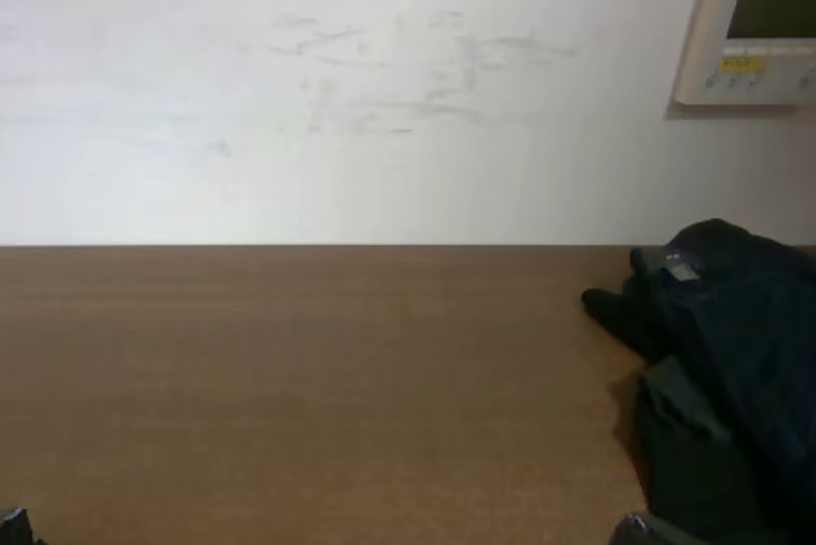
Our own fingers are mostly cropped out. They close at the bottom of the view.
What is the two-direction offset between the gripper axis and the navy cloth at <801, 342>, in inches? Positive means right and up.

(11.5, -3.9)

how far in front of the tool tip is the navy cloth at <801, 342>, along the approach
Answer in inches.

10.3

